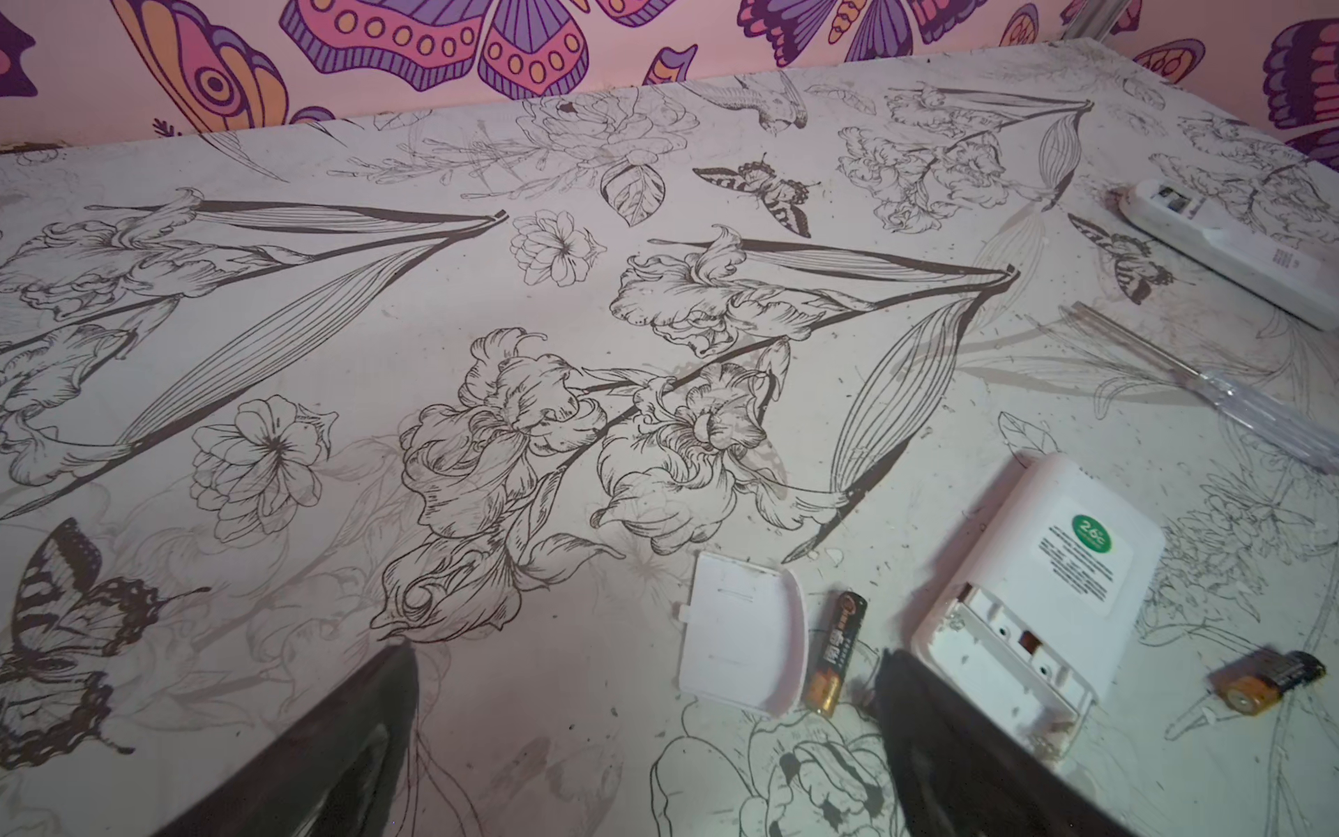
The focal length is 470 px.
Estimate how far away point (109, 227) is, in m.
0.26
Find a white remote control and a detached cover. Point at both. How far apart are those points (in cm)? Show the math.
White remote control: pixel (1042, 579), depth ≈ 18.6 cm
Detached cover: pixel (743, 637), depth ≈ 17.8 cm
Gap across the image ≈ 12.2 cm
Depth gap = 18.6 - 17.8 = 0.8 cm
Total distance = √(gap across the image² + depth gap²) = √(12.2² + 0.8²) = 12.2 cm
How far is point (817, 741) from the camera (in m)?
0.17
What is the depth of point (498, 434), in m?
0.21
